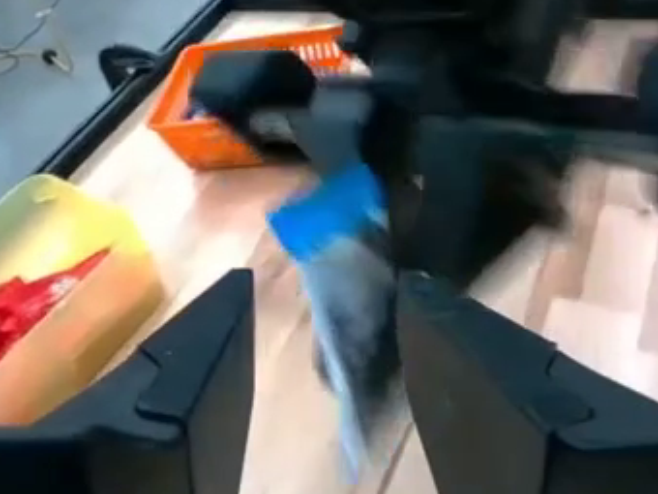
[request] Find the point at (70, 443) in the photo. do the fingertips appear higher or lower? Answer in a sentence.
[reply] The fingertips are higher in the photo.
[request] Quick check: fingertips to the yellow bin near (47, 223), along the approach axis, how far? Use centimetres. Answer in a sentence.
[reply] Measured along the approach axis, the fingertips are short of the yellow bin near (47, 223) by 33.3 centimetres.
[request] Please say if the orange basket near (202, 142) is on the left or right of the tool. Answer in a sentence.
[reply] Horizontally, the orange basket near (202, 142) is offset from the gripper to the left.
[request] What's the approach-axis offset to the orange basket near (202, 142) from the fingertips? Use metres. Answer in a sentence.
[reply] Along the tool axis, the orange basket near (202, 142) sits beyond the tool tip by 0.364 metres.
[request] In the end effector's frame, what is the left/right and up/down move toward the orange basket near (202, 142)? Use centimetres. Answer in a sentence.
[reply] To line the gripper up with the orange basket near (202, 142) in its own frame, it should move 6.3 centimetres left and 7.5 centimetres down.
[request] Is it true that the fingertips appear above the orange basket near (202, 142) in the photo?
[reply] No.
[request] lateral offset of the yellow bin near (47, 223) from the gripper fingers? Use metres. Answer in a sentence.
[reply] The lateral move that lines the hand up with the yellow bin near (47, 223) is 0.178 metres left.
